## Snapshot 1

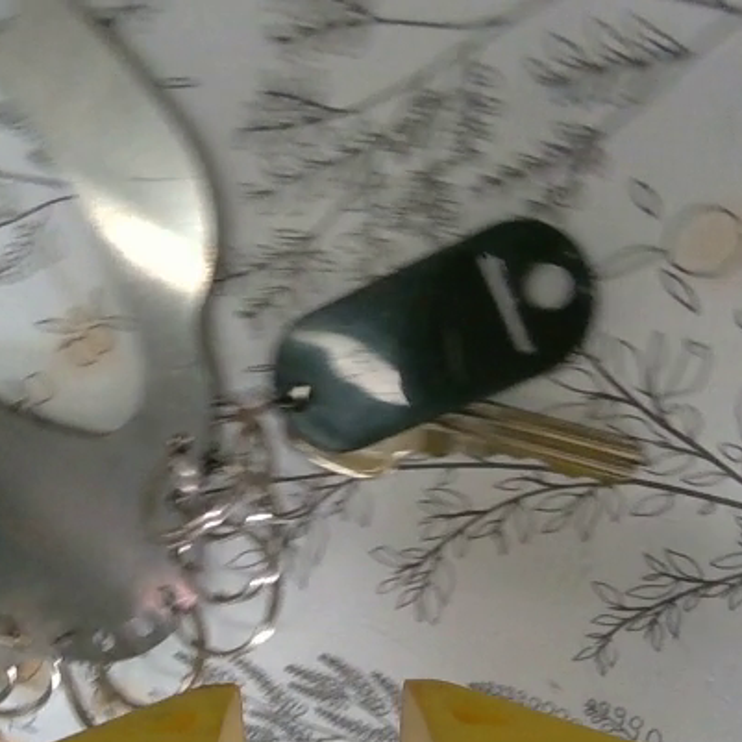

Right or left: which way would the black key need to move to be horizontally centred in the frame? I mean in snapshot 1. Left.
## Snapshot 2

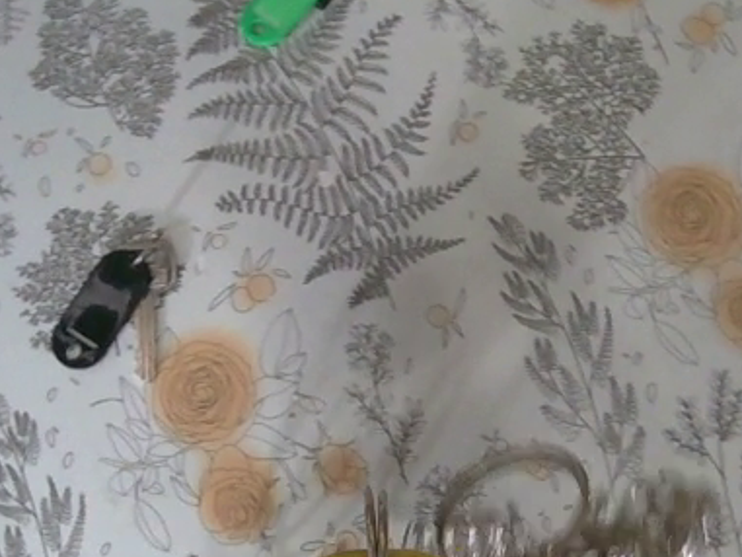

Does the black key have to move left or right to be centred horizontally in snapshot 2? Right.
